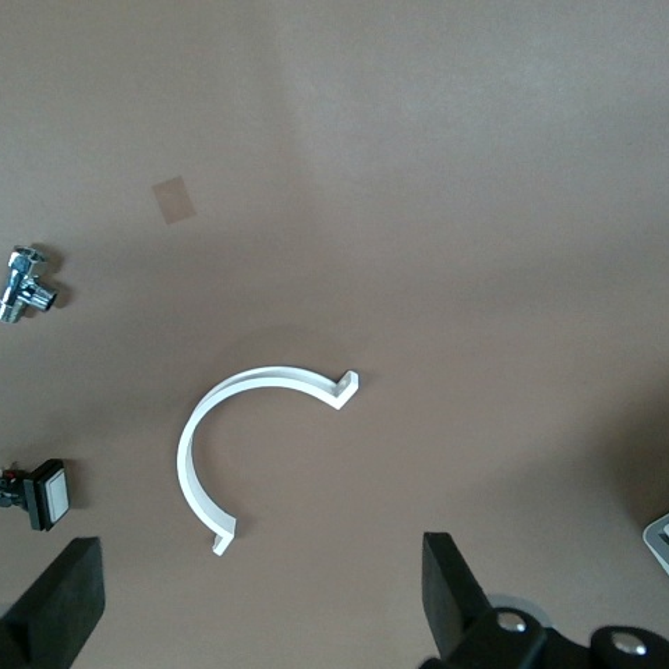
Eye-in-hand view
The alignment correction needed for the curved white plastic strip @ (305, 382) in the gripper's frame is 0.015 m right and 0.007 m up.
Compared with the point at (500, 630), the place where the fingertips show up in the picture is higher.
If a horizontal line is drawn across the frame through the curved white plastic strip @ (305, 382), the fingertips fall below it.
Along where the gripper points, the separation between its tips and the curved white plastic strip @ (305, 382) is 0.256 m.
